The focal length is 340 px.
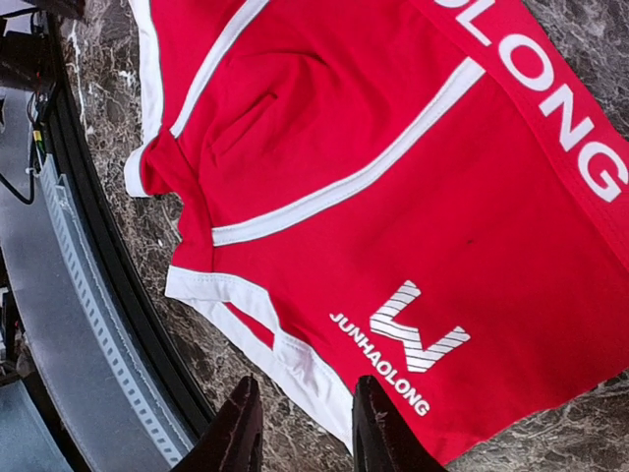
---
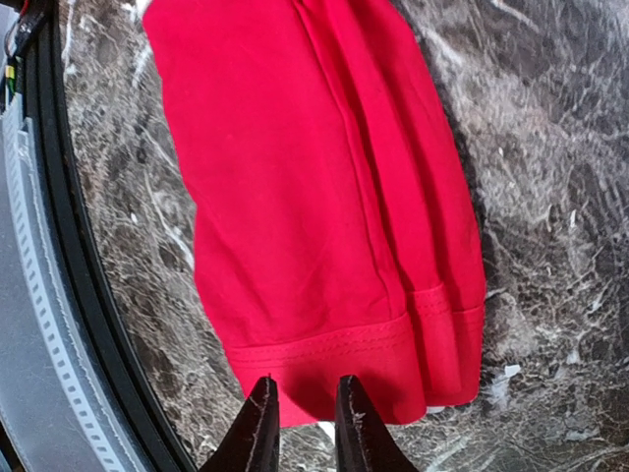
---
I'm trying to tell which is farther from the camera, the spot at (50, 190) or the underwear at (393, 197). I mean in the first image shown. The spot at (50, 190).
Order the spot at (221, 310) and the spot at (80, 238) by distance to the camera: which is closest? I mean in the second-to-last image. The spot at (221, 310).
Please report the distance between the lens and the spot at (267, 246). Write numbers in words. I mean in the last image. Ten centimetres.
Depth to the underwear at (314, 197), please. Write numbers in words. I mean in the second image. Ten centimetres.
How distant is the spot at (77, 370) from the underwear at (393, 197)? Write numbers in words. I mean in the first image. Forty-four centimetres.
